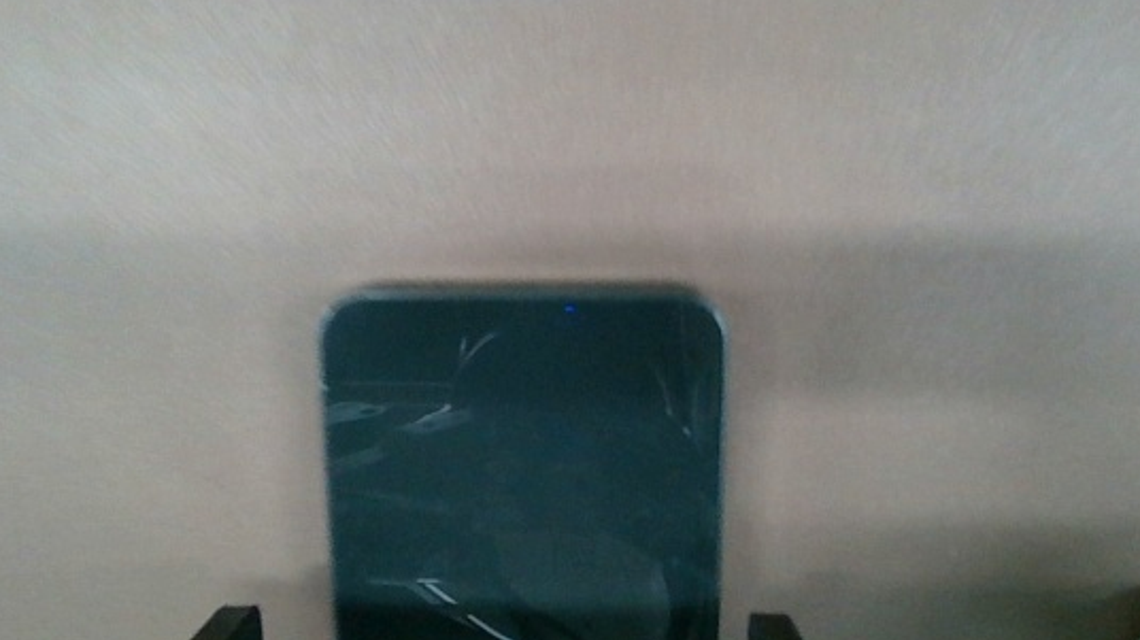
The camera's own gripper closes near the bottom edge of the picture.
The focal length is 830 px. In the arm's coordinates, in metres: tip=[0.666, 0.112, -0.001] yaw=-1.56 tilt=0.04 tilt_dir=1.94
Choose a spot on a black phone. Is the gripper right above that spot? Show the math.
Black phone: at (522, 500)
Spot straight below the gripper: (512, 632)
Offset right in the image ~ 0.002 m
Offset up in the image ~ 0.028 m
Image right, in the arm's axes = (cos(yaw), sin(yaw)) = (cos(-1.56), sin(-1.56)) = (0.011, -1.000)
Image up, in the arm's axes = (-sin(yaw), cos(yaw)) = (1.000, 0.011)
Move = offset right * image right + offset up * image up = 0.002 * (0.011, -1.000) + 0.028 * (1.000, 0.011) = (0.028, -0.002) m
New position = tip + move = (0.666, 0.112) + (0.028, -0.002) = (0.694, 0.110) m
Distance to move = sqrt(0.028**2 + (-0.002)**2) = 0.028 m
Lined up (within 0.02 m)? 0.028 >= 0.02, so no
